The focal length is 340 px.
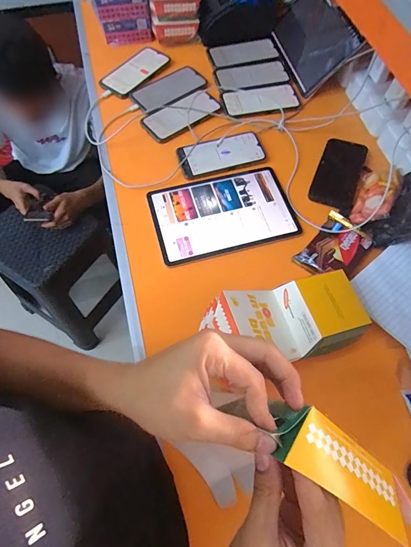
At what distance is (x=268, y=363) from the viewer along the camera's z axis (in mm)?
261

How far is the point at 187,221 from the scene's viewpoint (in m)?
0.621

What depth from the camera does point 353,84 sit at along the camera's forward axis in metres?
0.750

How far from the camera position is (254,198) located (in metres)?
0.640

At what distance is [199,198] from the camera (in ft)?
2.115

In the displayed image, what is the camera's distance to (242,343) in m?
0.263

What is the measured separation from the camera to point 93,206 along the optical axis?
1056 mm

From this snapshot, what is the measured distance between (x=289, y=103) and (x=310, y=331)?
52.7cm

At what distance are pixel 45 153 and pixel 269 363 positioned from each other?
1.269 m

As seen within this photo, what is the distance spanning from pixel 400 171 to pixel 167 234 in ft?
1.403

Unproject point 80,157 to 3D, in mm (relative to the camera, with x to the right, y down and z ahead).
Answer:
(-466, -433, 1285)

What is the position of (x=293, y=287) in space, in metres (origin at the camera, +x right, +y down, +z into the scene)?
(0.126, 0.020, 0.493)

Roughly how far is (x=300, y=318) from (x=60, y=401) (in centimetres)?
32.3

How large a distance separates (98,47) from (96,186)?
1.176 feet

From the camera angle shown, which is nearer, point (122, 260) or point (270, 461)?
point (270, 461)

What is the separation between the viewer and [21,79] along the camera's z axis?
0.870 metres

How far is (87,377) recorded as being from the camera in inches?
10.66

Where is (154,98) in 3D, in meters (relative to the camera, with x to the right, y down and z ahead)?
(-0.112, -0.384, 0.752)

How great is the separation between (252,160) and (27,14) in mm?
799

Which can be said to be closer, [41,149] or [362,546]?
[362,546]

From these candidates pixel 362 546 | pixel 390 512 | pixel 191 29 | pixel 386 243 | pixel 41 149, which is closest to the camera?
pixel 390 512

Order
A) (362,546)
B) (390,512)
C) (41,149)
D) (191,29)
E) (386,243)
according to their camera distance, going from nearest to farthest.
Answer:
(390,512) < (362,546) < (386,243) < (191,29) < (41,149)

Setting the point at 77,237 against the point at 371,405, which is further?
the point at 77,237
